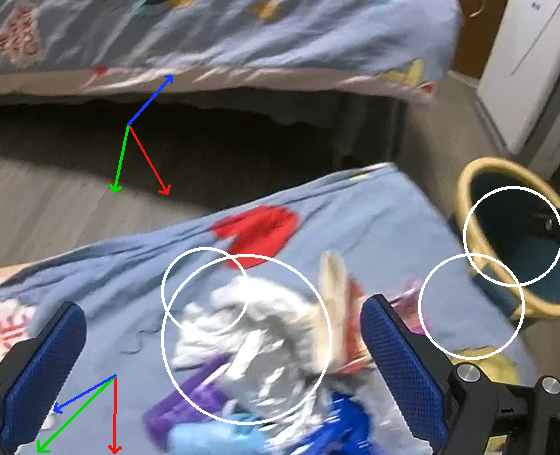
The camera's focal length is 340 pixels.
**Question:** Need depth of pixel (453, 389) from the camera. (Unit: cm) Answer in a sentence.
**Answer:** The distance from the camera to pixel (453, 389) is 6.9 centimetres.

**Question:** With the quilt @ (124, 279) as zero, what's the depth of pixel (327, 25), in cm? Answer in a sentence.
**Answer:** The difference in camera distance, pixel (327, 25) minus the quilt @ (124, 279), is 13.5 centimetres.

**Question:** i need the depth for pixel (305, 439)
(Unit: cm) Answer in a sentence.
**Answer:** Measured from the camera, pixel (305, 439) is 20.4 centimetres away.

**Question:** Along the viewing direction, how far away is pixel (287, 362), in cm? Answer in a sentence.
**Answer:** Pixel (287, 362) is at a depth of 25.9 centimetres.

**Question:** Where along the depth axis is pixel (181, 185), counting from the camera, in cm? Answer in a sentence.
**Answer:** In this image, the depth of pixel (181, 185) is roughly 68.6 centimetres.

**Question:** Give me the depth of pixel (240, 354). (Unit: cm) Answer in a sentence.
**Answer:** From the viewpoint of this photo, pixel (240, 354) is 24.7 centimetres away.

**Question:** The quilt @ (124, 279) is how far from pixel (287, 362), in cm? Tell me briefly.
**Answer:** Straight-line distance, pixel (287, 362) to the quilt @ (124, 279): 16.1 centimetres.

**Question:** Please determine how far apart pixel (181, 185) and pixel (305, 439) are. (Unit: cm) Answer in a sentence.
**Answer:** The distance from pixel (181, 185) to pixel (305, 439) is 58.1 centimetres.

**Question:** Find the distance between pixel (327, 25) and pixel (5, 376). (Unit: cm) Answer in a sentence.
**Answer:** From pixel (327, 25) to pixel (5, 376) it is 50.4 centimetres.

